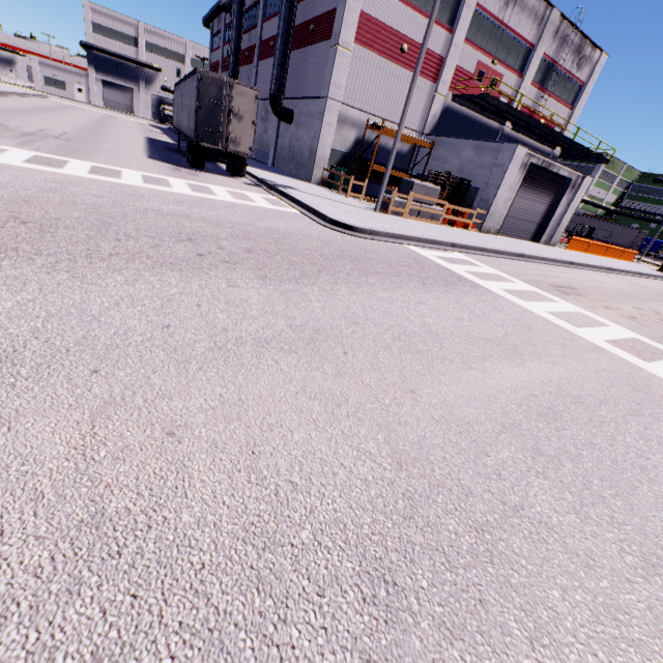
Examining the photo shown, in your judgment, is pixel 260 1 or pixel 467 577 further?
pixel 260 1

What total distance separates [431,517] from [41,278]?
4.86 meters

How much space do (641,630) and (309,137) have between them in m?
25.6

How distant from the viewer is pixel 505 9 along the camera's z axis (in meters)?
22.4

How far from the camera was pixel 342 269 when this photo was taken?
7.26 metres

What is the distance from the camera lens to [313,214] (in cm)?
1238

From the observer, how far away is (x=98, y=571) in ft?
5.41

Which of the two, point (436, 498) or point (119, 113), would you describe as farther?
point (119, 113)

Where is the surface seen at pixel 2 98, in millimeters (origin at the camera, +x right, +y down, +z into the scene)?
(-25363, -17934, 25562)

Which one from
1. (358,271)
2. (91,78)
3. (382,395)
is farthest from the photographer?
(91,78)

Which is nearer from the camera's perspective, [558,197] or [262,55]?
[558,197]

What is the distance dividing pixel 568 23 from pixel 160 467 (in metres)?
38.4

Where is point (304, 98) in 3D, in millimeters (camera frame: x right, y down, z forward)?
(-1888, -15993, 22797)

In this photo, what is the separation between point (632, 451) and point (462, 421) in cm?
209

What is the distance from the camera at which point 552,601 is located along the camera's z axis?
2057 millimetres

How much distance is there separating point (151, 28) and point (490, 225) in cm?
7691

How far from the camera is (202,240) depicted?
668 cm

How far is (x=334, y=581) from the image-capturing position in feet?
6.10

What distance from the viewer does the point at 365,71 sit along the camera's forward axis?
66.9 feet

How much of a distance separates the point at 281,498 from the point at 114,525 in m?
0.95

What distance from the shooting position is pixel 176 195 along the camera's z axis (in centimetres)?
991

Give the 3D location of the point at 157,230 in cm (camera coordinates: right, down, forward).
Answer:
(-344, -200, 657)

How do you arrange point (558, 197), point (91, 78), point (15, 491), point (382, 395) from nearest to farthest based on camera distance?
point (15, 491) → point (382, 395) → point (558, 197) → point (91, 78)
